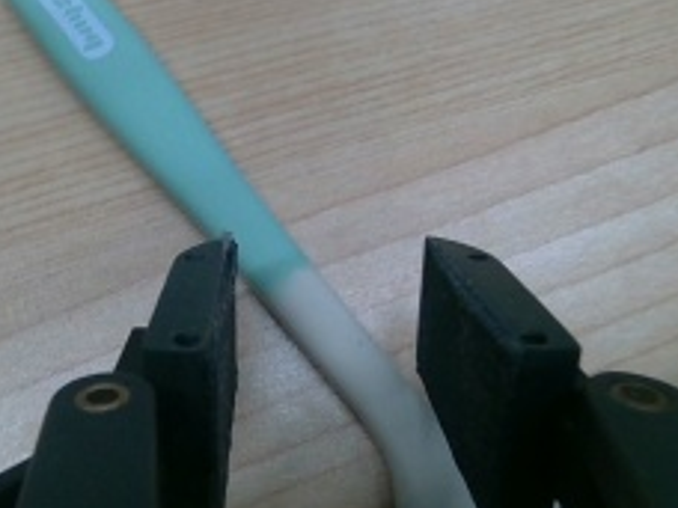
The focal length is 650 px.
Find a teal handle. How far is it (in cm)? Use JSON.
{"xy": [102, 54], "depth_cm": 13.0}
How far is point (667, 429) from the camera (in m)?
0.063
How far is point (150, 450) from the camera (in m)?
0.062
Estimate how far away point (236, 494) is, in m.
0.110
